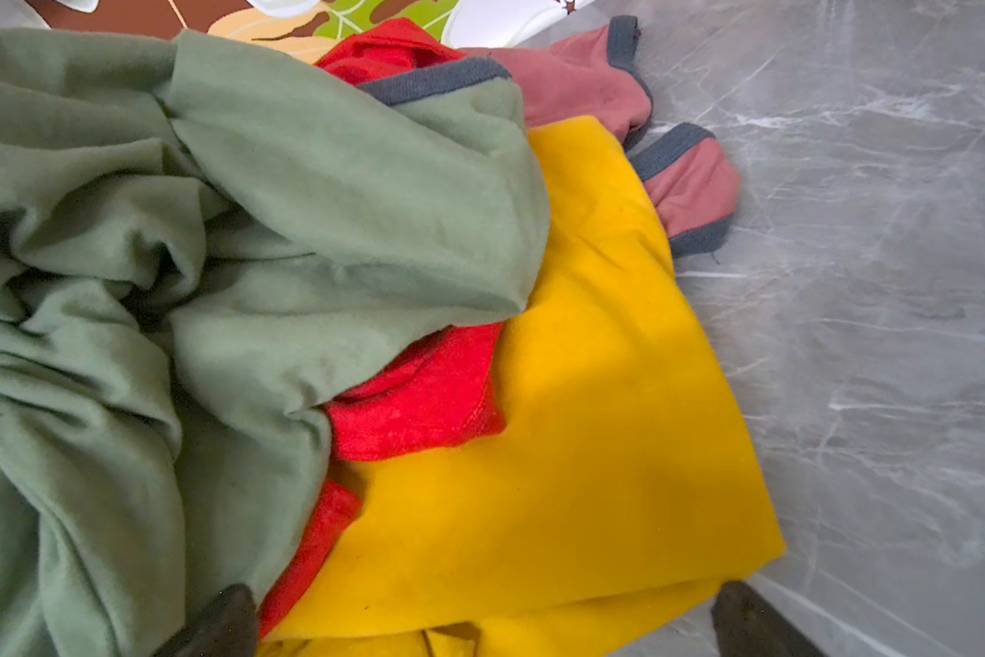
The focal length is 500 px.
(1) How far are you from the cloth @ (112,247)? Measure from the fingertips.
Solution: Approx. 13.5 cm.
(2) Give me the side offset to the pink fabric @ (694,189), measured from the fingertips.
Solution: Right: 10.4 cm.
(3) How far should I advance the hand so its fingertips are level with the pink fabric @ (694,189)?
Solution: Approx. 17.6 cm.
(4) Q: Based on the wrist camera image, which vertical direction must the end effector shift to point directly at the pink fabric @ (694,189)?
Solution: Up.
